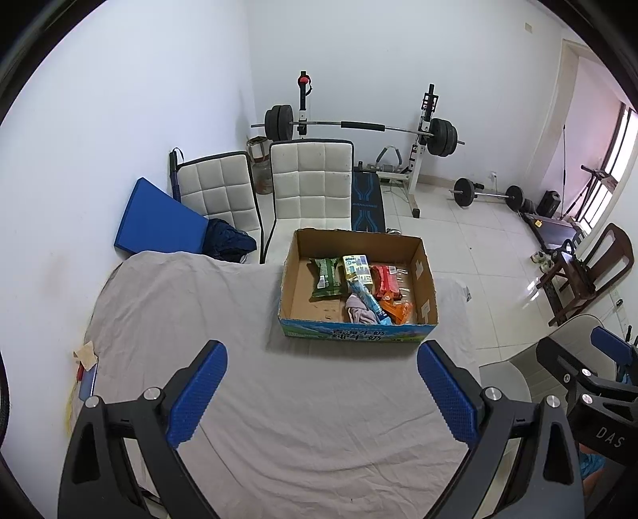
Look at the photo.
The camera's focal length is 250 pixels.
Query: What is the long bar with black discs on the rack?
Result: A barbell with weight plates
Query: Estimate how far the barbell rack @ column 359, row 126 lies from the green packet @ column 325, row 278 in the physical scene. No need to be exact. Tell me briefly.
Result: My estimate is 145 cm.
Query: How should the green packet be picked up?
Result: Grip it gently by an edge so the packaging isn't crushed or torn.
Query: Verify: the grey cloth @ column 303, row 407 has smaller depth from the camera than the green packet @ column 325, row 278. Write 1 for yes and 0 for no.
Result: 1
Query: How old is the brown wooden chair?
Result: I can't tell its age from the photo.
